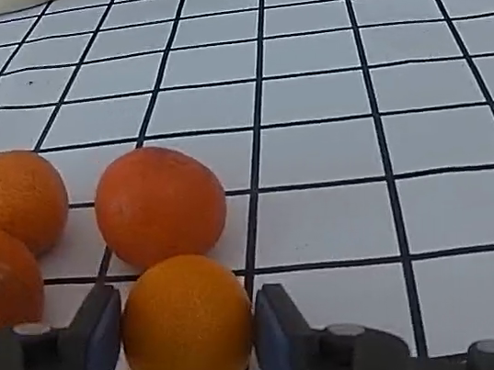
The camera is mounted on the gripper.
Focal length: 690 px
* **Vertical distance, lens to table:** 5.7 inches
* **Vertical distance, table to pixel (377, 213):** 0.0 inches
